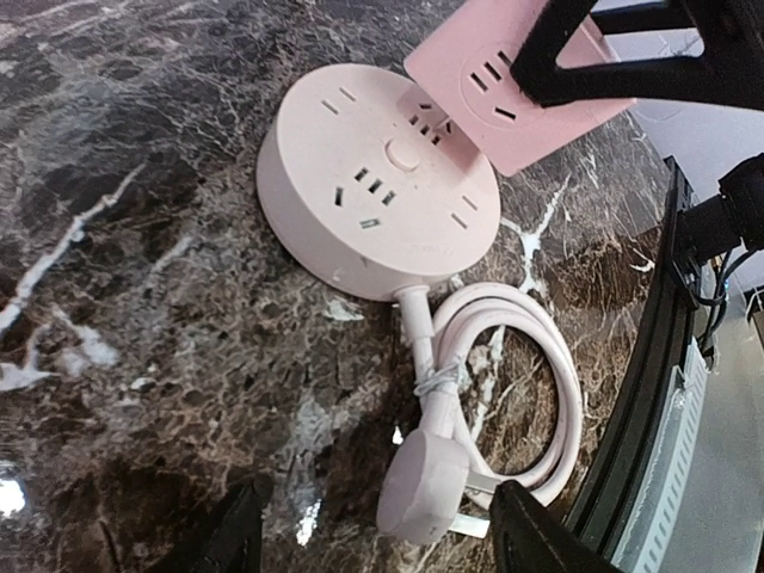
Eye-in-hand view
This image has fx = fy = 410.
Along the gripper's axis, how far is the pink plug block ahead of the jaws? 78 millimetres
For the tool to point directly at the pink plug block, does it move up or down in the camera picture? up
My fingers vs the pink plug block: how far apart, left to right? right by 27 millimetres
